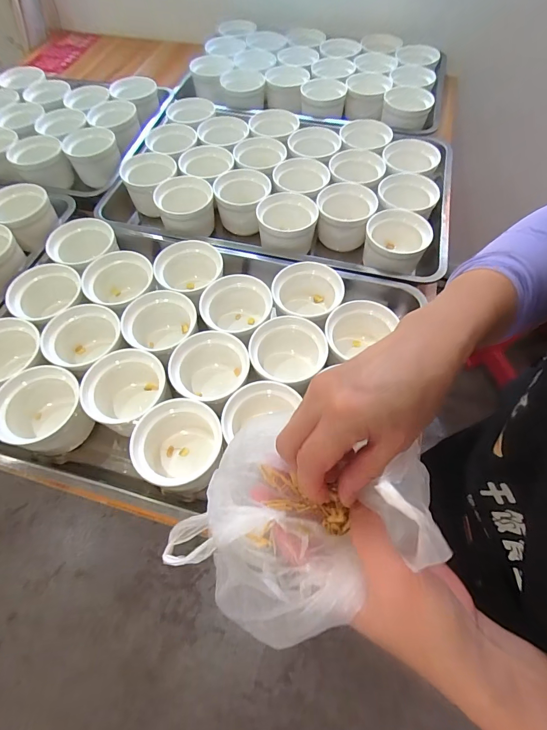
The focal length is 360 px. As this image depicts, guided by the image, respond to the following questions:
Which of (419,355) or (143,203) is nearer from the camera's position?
(419,355)

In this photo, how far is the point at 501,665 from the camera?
194 mm

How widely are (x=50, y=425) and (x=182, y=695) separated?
889 millimetres

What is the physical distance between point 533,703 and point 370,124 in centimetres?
81.4

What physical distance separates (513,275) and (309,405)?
172 mm

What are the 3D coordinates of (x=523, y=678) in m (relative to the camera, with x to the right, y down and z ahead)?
(0.132, 0.166, 0.192)

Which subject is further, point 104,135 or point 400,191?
point 104,135

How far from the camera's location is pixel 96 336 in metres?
0.53

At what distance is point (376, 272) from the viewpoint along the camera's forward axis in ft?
1.78

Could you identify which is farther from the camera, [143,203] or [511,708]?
[143,203]

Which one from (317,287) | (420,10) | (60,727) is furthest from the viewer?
(420,10)

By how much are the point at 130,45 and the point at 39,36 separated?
267mm

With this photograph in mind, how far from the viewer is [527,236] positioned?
0.27 meters

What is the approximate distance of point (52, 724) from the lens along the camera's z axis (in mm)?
841

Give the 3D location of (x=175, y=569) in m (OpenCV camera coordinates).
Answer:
(-0.274, 0.572, 1.015)

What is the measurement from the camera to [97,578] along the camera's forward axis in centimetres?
97.8

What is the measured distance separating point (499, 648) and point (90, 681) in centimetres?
108.3

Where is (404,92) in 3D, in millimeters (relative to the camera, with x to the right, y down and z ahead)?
(272, -564, 751)

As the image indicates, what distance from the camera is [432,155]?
0.63 metres

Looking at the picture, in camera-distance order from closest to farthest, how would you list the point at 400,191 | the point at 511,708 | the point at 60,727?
the point at 511,708 < the point at 400,191 < the point at 60,727

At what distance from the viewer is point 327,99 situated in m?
0.75

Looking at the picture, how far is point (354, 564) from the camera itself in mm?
216

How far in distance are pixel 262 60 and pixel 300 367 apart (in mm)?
783
